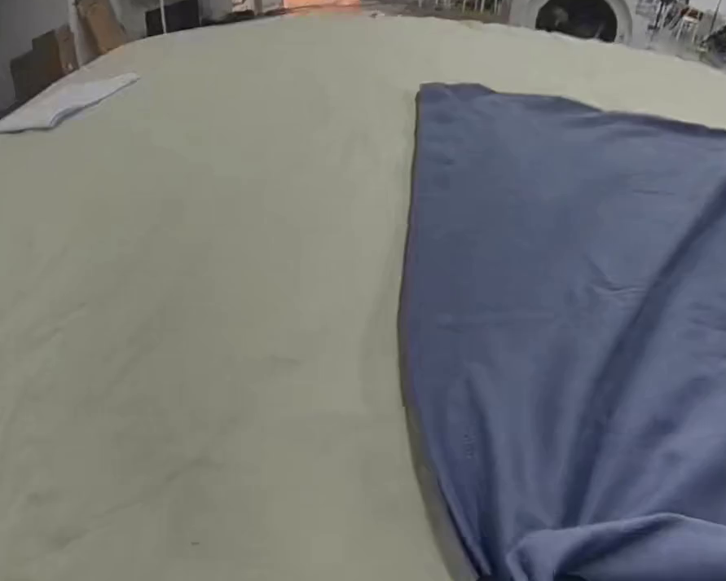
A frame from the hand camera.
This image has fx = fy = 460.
Of the spot at (186, 457) and the spot at (341, 107), the one with the larger depth is the spot at (341, 107).
Comparing the spot at (307, 451) with the spot at (455, 286), the object at greater depth is the spot at (455, 286).
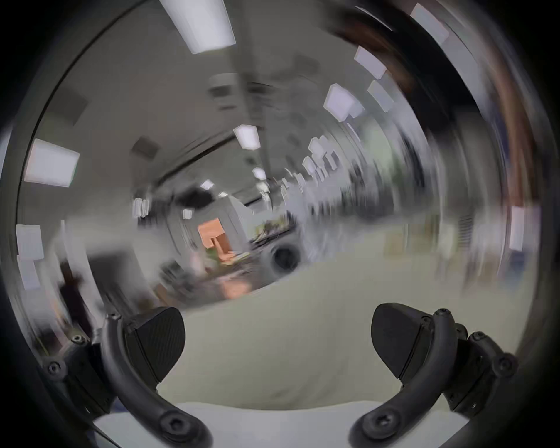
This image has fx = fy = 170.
Of the spot at (293, 307) and the spot at (367, 300), the one with the larger depth is the spot at (293, 307).
Comparing the spot at (329, 272) with the spot at (272, 356), the object at greater depth is the spot at (329, 272).
